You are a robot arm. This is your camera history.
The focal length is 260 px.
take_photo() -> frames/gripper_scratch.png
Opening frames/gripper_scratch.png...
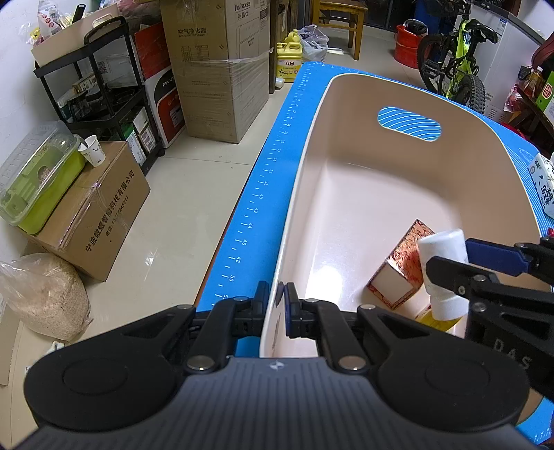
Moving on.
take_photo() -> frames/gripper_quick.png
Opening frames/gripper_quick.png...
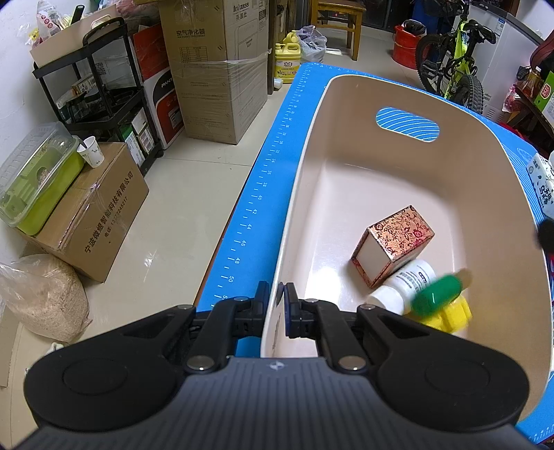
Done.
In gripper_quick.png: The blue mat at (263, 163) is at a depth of 12.3 inches.
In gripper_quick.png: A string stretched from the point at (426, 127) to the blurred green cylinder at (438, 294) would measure 14.1 inches.
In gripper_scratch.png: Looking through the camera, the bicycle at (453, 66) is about 28.0 inches away.
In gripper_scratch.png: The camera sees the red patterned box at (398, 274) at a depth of 7.3 inches.
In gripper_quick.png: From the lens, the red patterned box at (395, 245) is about 7.7 inches away.
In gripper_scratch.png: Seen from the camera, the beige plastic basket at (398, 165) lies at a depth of 12.0 inches.
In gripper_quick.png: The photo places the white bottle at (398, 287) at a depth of 7.7 inches.
